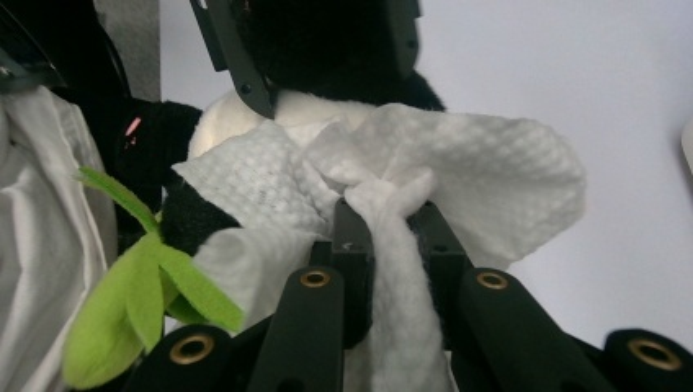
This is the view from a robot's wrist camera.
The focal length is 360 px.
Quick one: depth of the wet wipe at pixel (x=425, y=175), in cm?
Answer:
Close to 9.5 centimeters.
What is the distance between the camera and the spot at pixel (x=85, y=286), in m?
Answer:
The spot at pixel (x=85, y=286) sits about 0.261 meters away.
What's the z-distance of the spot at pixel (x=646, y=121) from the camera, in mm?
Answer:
Its depth is about 266 millimeters.
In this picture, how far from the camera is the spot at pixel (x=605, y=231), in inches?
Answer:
Around 8.9 inches.
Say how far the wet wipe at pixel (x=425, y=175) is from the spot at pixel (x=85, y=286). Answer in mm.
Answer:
Somewhere around 280 millimeters.
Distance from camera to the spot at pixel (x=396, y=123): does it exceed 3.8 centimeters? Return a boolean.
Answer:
True
